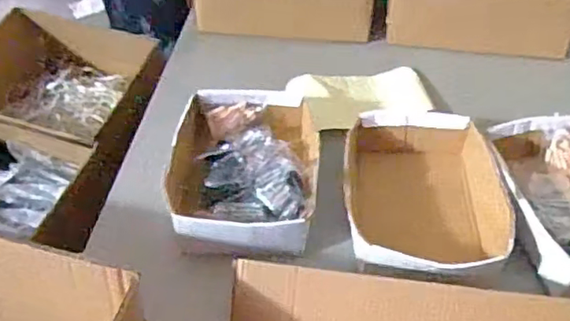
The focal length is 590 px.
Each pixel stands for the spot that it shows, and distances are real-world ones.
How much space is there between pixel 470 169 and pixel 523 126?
9.5 cm

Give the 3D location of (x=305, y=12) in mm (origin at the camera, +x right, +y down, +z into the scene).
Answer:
(36, -269, 1072)

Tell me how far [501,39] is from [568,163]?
0.306 metres

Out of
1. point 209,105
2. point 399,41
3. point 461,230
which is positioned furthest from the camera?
point 399,41

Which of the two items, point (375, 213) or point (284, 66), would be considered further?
point (284, 66)

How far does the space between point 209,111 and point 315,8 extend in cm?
33.1

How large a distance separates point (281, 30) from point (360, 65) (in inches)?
6.19

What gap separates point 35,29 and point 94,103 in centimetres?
22.5

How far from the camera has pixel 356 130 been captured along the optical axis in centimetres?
84.1

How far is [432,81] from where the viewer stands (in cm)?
103.5

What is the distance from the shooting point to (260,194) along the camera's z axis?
2.540 ft

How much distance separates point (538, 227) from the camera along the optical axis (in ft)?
2.295

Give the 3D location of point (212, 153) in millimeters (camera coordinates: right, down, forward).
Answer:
(-101, -9, 823)

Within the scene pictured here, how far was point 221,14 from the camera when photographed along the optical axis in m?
1.047

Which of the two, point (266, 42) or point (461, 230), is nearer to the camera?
point (461, 230)

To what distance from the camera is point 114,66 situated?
145.0cm

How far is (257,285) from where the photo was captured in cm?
61.4

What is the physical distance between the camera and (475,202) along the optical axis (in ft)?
2.627

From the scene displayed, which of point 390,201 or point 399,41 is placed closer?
point 390,201

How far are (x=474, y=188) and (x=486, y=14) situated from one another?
369mm

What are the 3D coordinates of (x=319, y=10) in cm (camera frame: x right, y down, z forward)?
(6.2, -27.1, 107.2)

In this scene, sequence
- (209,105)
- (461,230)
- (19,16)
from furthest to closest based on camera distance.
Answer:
(19,16) → (209,105) → (461,230)

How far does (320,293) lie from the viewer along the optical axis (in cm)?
62.0
